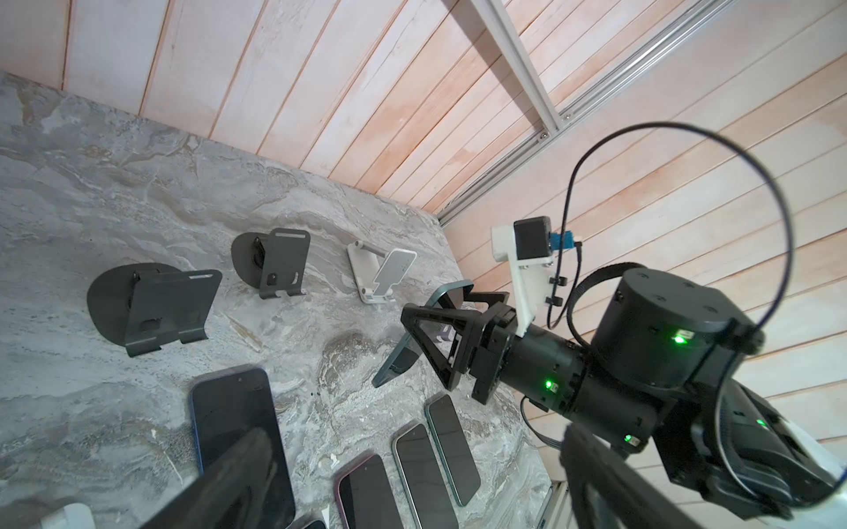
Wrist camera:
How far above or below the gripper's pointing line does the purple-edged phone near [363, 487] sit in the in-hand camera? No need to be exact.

Down by 0.28 m

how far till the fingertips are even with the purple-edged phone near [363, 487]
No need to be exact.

About 0.15 m

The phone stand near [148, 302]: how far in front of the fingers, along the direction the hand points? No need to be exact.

About 0.13 m

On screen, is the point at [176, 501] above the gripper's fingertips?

No

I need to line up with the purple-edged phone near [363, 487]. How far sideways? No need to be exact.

Left by 0.06 m

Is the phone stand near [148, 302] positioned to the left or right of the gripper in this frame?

Left

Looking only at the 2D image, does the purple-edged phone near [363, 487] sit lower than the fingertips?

Yes

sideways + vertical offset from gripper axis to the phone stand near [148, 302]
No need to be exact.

Left by 0.20 m and down by 0.03 m

